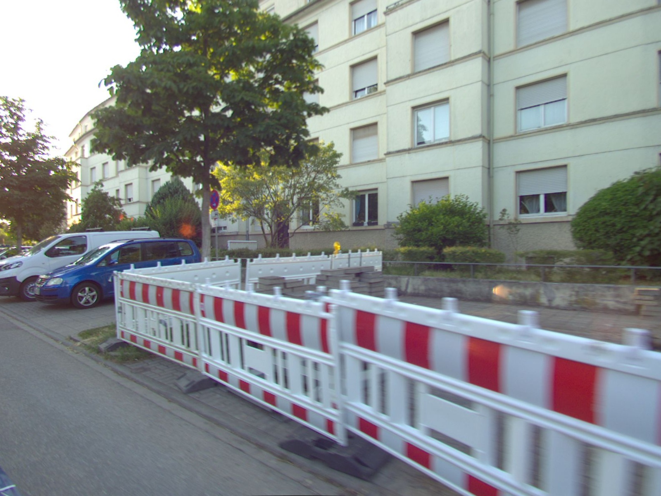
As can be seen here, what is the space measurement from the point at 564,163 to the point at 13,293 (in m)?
17.4

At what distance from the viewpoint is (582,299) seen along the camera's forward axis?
7.96m

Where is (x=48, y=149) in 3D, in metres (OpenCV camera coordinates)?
(-13.29, -4.49, 18.49)

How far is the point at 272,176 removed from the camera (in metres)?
14.6

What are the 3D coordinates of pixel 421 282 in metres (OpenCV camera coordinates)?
(2.16, 0.80, 10.07)

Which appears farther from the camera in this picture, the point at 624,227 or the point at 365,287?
the point at 624,227

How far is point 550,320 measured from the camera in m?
6.87

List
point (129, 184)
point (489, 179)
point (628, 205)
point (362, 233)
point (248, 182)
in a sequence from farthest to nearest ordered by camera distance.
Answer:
point (129, 184), point (362, 233), point (489, 179), point (248, 182), point (628, 205)

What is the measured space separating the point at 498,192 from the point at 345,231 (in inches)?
284

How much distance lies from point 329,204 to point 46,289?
45.7 ft

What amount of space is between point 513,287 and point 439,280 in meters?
1.60

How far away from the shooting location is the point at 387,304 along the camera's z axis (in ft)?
24.2

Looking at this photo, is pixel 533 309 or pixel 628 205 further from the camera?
pixel 628 205

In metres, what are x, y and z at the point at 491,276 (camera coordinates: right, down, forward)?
(3.49, 0.61, 9.26)

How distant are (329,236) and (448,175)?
693 centimetres

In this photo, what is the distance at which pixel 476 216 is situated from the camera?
13.6 m

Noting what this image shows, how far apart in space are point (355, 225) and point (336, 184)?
2.40m

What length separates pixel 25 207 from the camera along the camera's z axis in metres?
17.6

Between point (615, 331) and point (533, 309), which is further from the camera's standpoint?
point (533, 309)

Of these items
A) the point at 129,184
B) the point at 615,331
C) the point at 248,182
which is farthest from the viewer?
the point at 129,184

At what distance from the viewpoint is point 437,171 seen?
1645cm

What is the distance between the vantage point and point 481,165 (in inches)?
607

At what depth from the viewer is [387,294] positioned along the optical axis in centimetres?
735
